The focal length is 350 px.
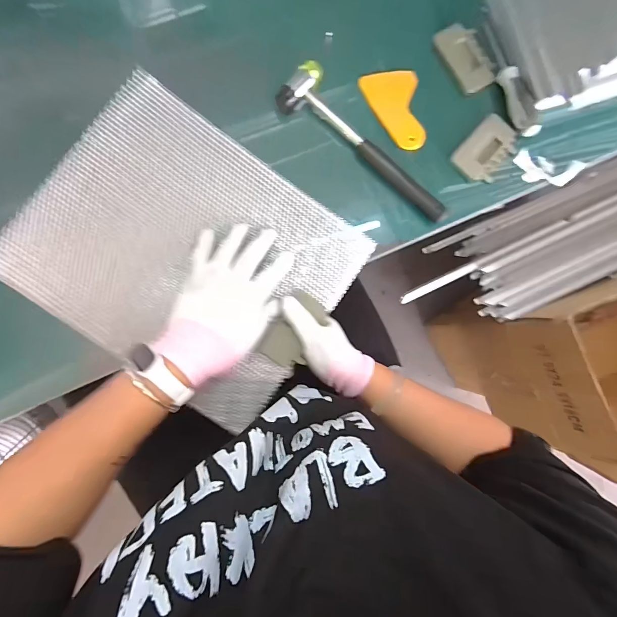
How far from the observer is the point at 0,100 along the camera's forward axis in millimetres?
700

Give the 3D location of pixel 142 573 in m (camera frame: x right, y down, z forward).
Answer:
(-0.099, 0.158, 0.210)

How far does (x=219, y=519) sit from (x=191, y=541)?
0.82 inches

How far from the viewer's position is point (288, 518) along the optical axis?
0.244m

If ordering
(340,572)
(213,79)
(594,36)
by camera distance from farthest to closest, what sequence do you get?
(213,79)
(594,36)
(340,572)

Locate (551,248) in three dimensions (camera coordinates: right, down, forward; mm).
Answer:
(429, -107, 623)

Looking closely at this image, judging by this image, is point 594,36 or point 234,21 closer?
point 594,36

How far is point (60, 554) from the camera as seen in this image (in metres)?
0.281

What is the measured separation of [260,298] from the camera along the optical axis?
0.382 meters

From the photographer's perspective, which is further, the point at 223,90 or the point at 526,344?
the point at 223,90

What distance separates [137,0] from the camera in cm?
88.9

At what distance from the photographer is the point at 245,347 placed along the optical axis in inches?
14.51

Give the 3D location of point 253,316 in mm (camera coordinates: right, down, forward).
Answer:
(-58, 8, 375)

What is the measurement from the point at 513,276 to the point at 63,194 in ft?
2.204

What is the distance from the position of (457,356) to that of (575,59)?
2.158 feet

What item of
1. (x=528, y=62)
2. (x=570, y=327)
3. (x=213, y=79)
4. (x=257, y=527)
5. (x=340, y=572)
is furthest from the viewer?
(x=213, y=79)

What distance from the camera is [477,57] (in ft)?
1.475

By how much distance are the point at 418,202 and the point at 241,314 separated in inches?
9.89

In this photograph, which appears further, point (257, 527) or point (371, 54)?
point (371, 54)

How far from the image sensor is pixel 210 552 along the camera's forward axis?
0.737ft

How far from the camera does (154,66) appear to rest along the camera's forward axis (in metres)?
1.050

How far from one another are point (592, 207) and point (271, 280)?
612 mm

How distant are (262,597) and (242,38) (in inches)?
53.18
